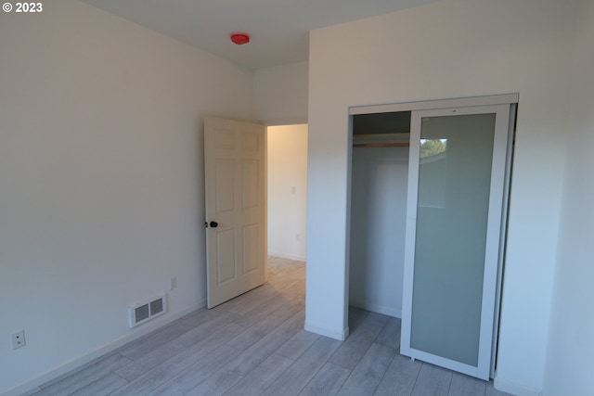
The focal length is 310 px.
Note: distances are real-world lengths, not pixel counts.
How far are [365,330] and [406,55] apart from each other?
2441mm

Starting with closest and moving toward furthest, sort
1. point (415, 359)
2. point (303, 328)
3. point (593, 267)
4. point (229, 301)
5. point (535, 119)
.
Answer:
point (593, 267) → point (535, 119) → point (415, 359) → point (303, 328) → point (229, 301)

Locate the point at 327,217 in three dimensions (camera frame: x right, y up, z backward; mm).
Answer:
(270, -174, -2789)

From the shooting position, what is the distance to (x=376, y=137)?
10.3ft

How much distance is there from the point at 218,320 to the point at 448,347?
2.11m

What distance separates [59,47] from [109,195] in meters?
1.10

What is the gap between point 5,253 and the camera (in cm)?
200

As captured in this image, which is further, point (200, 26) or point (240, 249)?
point (240, 249)

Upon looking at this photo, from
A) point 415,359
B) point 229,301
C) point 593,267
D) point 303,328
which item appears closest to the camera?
point 593,267

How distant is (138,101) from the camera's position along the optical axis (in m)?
2.72

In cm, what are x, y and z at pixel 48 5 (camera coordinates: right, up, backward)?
(-168, 131, -212)

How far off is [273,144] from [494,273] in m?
3.78

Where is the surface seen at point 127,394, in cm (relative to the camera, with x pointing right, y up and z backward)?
(-115, -133, -212)

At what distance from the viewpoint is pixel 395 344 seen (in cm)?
275

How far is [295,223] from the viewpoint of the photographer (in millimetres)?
5184

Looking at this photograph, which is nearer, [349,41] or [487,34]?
[487,34]

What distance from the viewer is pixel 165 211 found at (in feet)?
9.93

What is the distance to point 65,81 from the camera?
2.23 meters

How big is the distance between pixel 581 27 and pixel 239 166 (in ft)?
9.85

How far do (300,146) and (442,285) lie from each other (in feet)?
10.4

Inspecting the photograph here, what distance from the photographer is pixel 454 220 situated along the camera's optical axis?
7.62ft

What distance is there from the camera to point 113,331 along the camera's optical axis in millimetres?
2635

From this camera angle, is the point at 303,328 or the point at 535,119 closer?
the point at 535,119
